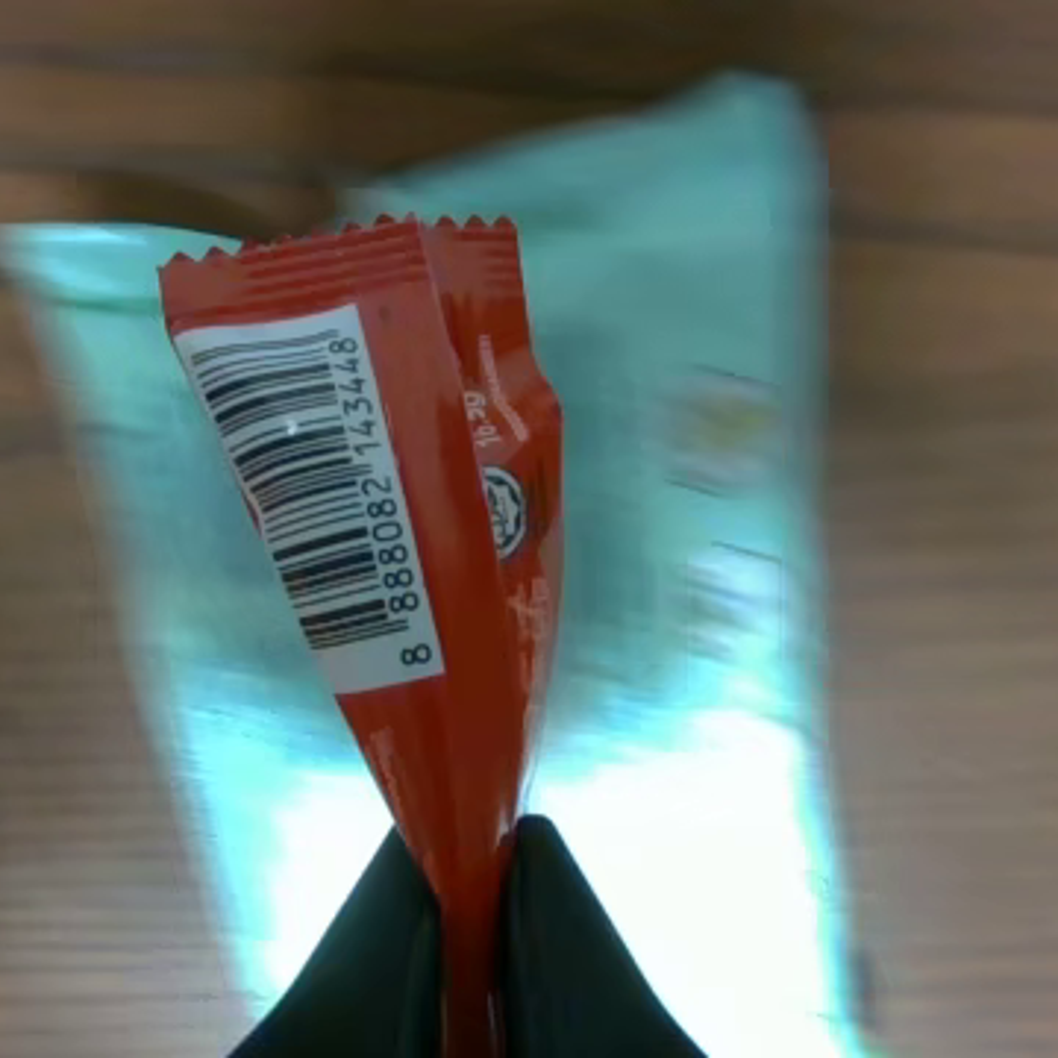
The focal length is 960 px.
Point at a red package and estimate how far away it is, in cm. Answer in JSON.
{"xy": [357, 362], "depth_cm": 7.8}
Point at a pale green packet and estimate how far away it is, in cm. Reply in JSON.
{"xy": [665, 201], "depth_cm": 11.0}
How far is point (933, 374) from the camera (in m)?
0.12
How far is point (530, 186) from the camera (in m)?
0.11
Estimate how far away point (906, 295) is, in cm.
11.3
